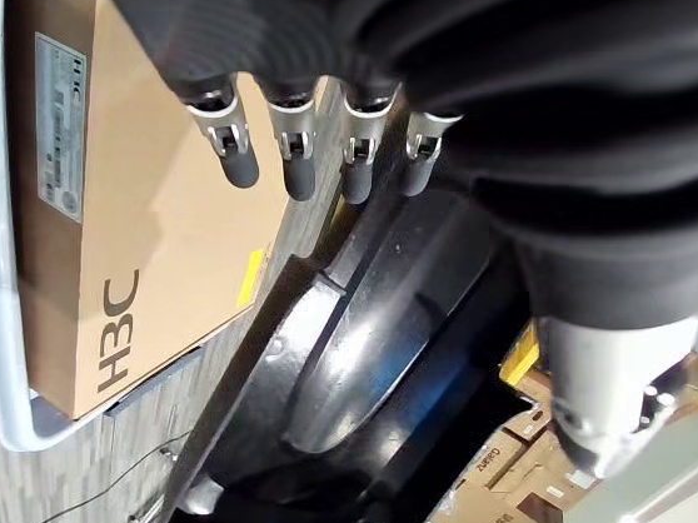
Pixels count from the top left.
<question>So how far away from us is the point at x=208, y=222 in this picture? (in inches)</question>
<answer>Approx. 18.2 inches</answer>
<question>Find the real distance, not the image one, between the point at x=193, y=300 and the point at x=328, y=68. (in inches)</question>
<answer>Approx. 19.2 inches</answer>
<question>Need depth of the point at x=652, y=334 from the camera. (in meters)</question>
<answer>Approx. 0.066 meters</answer>
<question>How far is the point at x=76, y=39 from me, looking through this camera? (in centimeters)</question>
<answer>Approx. 26.3 centimeters</answer>
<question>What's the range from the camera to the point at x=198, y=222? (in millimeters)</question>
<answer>Approx. 446 millimeters</answer>
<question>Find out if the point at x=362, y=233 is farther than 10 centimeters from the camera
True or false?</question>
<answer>True</answer>
